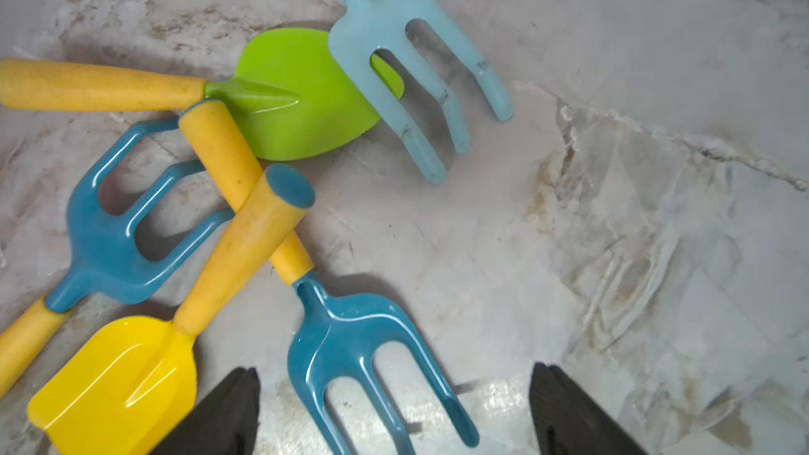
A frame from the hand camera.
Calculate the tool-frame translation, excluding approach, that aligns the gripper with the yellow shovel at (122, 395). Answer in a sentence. It's 157 mm to the left and 107 mm down in the gripper's frame.
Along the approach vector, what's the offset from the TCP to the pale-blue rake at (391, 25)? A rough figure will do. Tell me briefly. The pale-blue rake at (391, 25): 150 mm.
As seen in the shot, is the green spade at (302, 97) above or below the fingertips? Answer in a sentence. The green spade at (302, 97) appears above the fingertips in the shot.
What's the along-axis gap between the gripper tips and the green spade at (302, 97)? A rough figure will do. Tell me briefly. About 142 mm.
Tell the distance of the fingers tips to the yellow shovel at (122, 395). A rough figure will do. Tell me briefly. 203 mm.
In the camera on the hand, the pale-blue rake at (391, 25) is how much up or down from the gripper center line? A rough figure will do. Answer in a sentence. Nudge it 69 mm up.
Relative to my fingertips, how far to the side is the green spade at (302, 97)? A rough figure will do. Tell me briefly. 55 mm to the left.
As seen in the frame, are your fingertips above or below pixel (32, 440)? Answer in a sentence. The fingertips appear above pixel (32, 440) in the frame.
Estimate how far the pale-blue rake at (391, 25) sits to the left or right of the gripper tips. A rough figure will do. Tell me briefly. 5 mm to the left, roughly.
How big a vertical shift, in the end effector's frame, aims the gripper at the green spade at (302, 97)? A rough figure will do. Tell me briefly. Should be 33 mm up.
